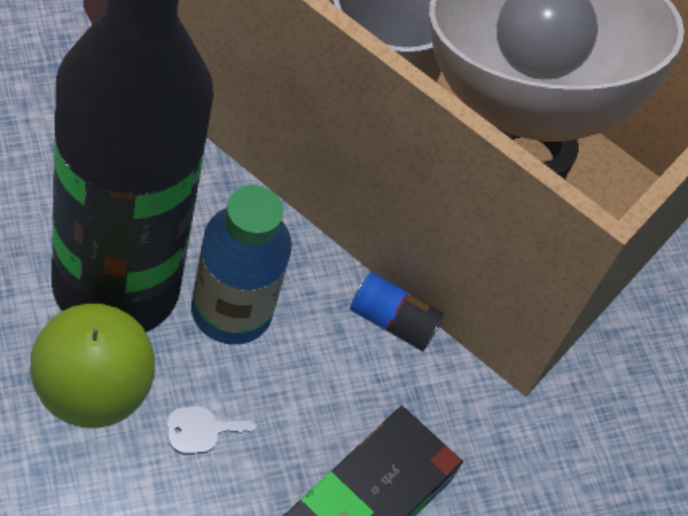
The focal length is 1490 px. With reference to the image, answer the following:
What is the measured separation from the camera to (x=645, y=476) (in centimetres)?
86.3

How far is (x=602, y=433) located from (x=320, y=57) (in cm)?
27.4

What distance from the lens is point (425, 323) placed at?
33.88 inches

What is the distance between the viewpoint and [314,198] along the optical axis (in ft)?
2.930

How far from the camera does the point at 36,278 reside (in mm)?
858

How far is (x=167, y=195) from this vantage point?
0.734 metres

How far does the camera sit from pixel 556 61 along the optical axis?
0.836m

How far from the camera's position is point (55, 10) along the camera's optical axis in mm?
963

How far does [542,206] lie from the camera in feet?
2.481

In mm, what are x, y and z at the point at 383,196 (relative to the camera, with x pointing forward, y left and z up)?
(844, -22, 35)

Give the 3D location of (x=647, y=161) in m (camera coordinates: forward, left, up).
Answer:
(0.974, -0.195, 0.062)
